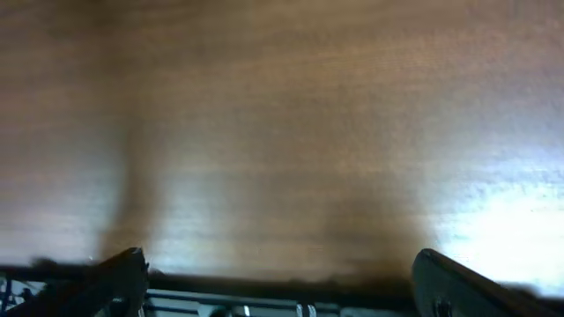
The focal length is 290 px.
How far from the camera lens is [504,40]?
232 mm

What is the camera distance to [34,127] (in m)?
0.379

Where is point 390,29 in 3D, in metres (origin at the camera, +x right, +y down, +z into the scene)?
(0.098, -0.113, 0.250)

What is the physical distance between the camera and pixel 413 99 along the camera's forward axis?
25.9 cm

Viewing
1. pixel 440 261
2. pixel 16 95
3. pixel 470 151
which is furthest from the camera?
pixel 16 95

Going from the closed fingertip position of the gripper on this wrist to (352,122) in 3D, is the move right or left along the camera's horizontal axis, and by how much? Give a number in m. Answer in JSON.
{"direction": "right", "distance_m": 0.071}

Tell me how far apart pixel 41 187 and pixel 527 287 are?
598 mm

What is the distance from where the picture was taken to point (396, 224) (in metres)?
0.291

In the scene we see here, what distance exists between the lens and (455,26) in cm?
23.8

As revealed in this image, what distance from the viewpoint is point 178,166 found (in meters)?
0.338

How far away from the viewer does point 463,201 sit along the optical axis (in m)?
0.270

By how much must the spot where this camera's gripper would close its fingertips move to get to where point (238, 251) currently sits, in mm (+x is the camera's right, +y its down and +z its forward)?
(-50, 79, 252)

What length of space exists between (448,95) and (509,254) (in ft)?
0.544

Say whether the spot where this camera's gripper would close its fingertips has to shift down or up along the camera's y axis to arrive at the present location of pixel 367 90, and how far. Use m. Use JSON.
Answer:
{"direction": "up", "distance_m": 0.098}

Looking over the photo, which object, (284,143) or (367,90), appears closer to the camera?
(367,90)

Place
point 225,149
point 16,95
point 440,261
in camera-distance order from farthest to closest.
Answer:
point 16,95, point 225,149, point 440,261

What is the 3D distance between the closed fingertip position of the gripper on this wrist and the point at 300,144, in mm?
207

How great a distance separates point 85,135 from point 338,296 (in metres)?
0.366

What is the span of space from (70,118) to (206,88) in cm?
19.7

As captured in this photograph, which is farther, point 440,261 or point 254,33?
point 254,33

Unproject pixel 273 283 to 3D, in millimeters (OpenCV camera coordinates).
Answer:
(-7, 152, 346)

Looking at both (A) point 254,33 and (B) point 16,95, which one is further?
(B) point 16,95

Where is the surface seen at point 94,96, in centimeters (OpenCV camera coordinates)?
(-22.4, -7.4, 34.4)

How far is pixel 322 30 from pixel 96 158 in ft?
1.043

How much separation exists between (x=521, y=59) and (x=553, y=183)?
113mm

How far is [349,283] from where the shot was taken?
321 mm

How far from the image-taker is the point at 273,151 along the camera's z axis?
304 mm
